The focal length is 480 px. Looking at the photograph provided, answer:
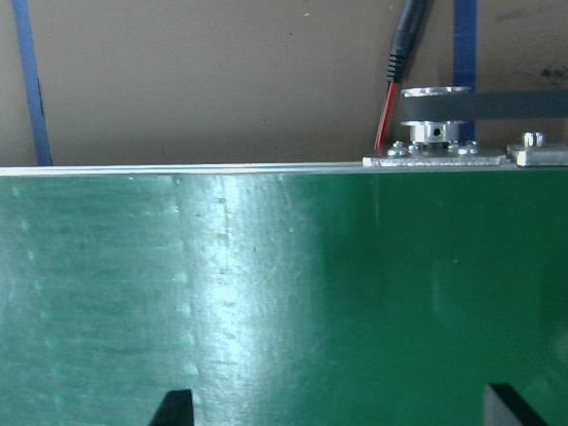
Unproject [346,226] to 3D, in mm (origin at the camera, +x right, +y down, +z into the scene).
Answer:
(24, 5, 178)

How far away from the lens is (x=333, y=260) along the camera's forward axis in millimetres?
183

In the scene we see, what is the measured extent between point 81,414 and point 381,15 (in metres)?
0.241

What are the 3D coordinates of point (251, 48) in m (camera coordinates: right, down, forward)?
(-0.017, -0.084, 0.245)

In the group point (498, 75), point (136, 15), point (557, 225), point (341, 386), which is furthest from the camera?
point (136, 15)

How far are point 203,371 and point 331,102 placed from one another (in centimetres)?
14.2

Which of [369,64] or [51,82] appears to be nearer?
[369,64]

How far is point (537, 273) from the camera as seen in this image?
0.531ft

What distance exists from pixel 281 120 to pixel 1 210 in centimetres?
14.0

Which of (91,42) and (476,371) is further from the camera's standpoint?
(91,42)

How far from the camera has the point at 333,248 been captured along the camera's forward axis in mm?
182

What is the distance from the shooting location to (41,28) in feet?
0.913

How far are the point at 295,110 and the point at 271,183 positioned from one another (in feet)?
0.246

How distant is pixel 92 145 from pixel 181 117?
61 millimetres

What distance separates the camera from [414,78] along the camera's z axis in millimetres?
225

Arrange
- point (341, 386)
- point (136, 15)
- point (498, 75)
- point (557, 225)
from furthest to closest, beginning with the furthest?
point (136, 15), point (498, 75), point (341, 386), point (557, 225)

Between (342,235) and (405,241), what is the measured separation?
23 mm

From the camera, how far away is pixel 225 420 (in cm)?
21.1

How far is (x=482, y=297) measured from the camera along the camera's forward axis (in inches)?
6.66

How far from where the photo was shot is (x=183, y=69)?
258 millimetres

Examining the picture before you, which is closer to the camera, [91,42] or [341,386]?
[341,386]

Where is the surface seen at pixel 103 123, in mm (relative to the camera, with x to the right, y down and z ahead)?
(-104, -51, 279)

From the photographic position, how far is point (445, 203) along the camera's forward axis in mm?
165
